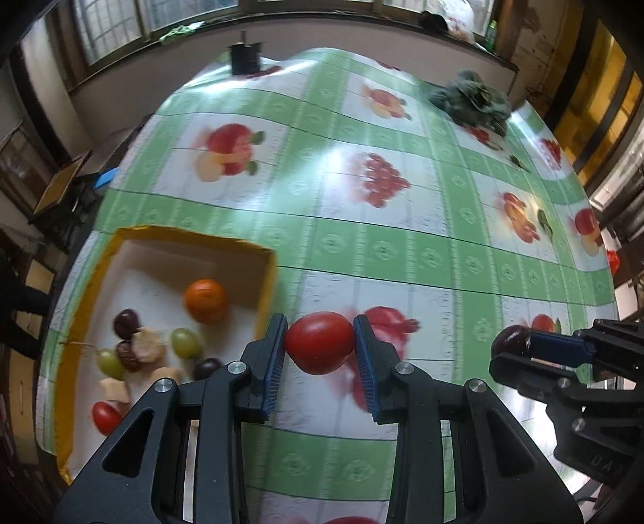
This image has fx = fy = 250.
Someone sharing the camera's viewpoint is told to glance toward the green grape at pixel (186, 346). With 12 o'clock straight ahead, should they glance nearer 9 o'clock or 3 o'clock?

9 o'clock

Would sliding the orange at pixel (204, 297) a little leftward in the image bring it nearer to the red tomato at pixel (320, 339)?

no

Setting something down next to the red tomato at pixel (320, 339) but not between the green grape at pixel (186, 346) and the red tomato at pixel (320, 339), which side of the red tomato at pixel (320, 339) should it go, right or left?

right

Would it be wrong to say the orange at pixel (204, 297) is in the left half of the picture?

no

If the green grape at pixel (186, 346) and the red tomato at pixel (320, 339) were towed in a line straight toward the camera, would the green grape at pixel (186, 346) be in front?

no

Hit the yellow-rimmed cardboard tray at pixel (146, 266) sideways toward the farthest side edge of the frame. Which way is that, right or left?

right

